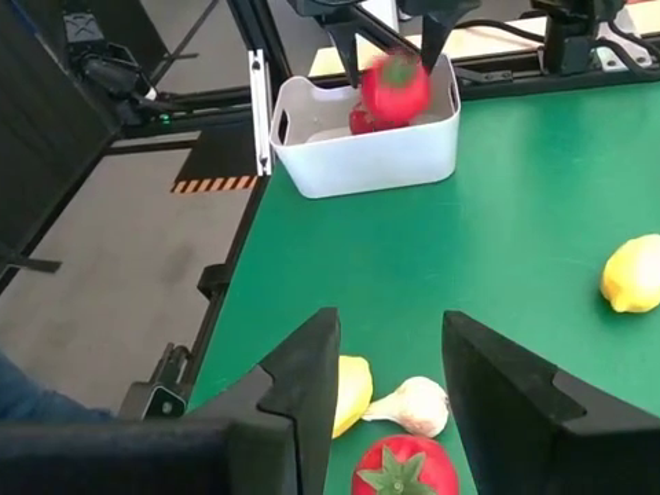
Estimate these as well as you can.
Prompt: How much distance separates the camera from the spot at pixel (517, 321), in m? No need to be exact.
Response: 0.36

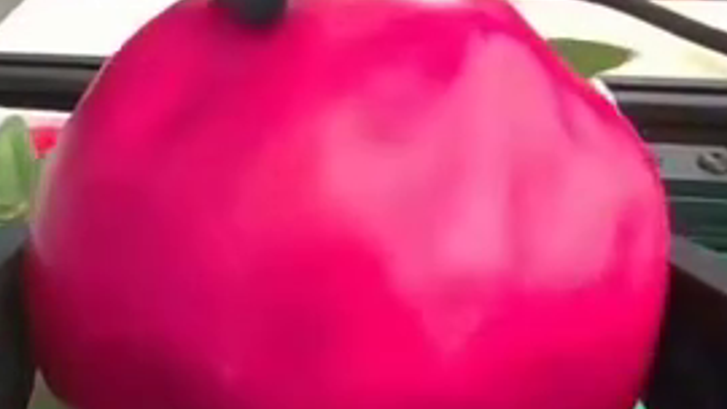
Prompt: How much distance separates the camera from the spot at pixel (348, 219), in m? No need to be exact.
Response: 0.08

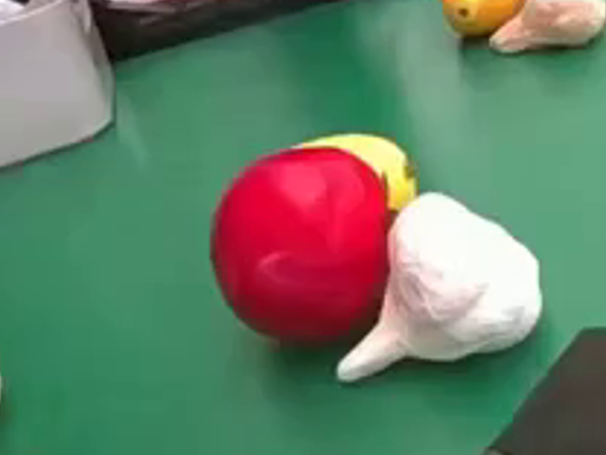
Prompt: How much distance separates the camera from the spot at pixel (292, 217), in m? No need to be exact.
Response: 0.32

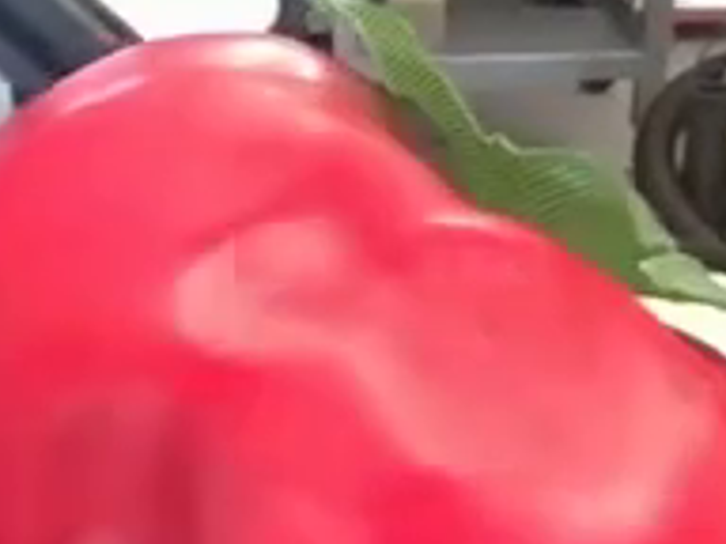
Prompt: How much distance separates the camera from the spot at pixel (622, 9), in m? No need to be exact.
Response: 2.56

